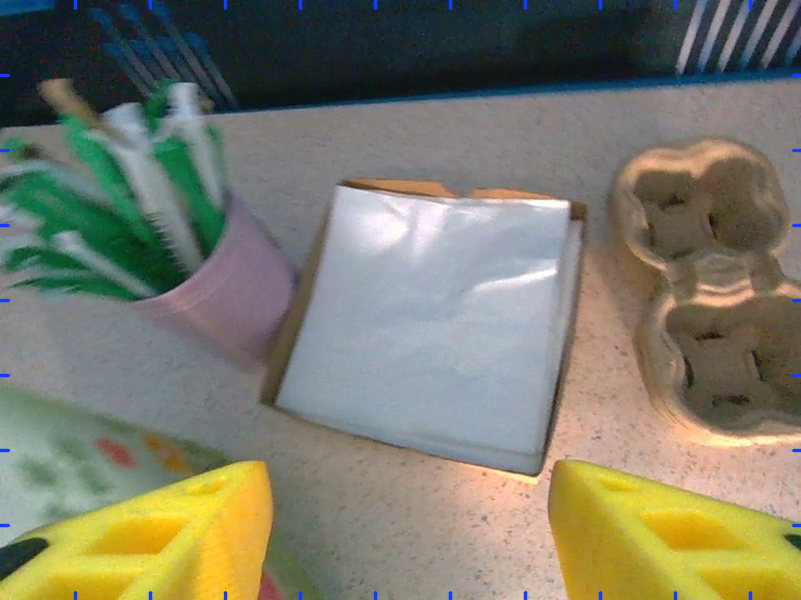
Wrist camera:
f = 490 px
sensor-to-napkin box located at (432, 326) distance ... 39.0 centimeters
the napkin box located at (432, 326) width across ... 22.2 centimeters
